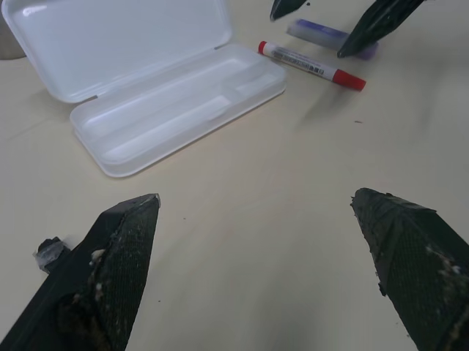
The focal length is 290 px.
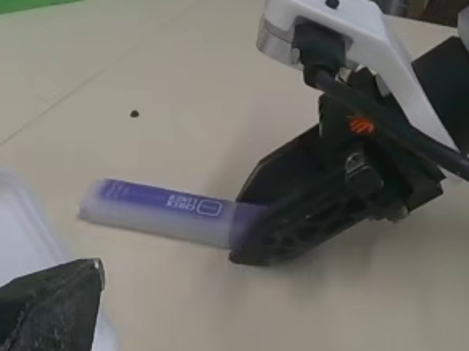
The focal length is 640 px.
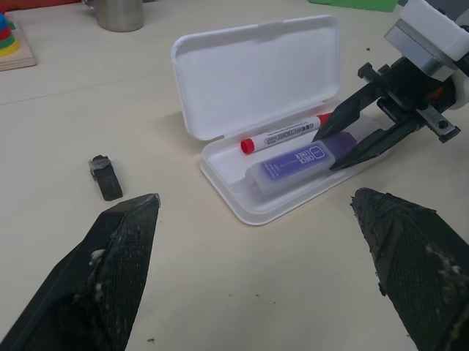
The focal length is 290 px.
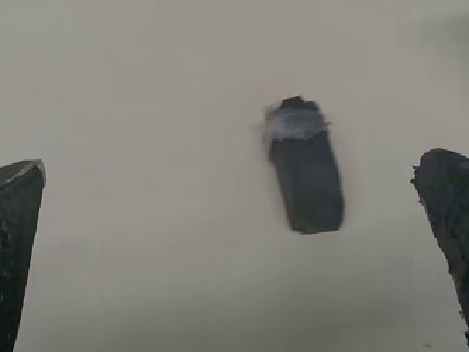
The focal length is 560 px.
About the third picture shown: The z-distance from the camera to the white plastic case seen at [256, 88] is two hundred eighty millimetres.
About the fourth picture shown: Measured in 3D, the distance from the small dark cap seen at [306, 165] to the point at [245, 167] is twenty-five millimetres.
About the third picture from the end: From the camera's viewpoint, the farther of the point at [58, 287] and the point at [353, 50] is the point at [353, 50].
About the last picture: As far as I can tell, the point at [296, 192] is one hundred fifty-seven millimetres from the camera.
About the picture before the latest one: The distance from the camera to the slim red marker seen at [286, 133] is two hundred ninety-six millimetres.
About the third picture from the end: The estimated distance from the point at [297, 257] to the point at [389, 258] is forty-seven millimetres.
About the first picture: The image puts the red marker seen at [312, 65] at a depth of three hundred fifteen millimetres.
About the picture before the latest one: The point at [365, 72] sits two hundred sixty-six millimetres from the camera.
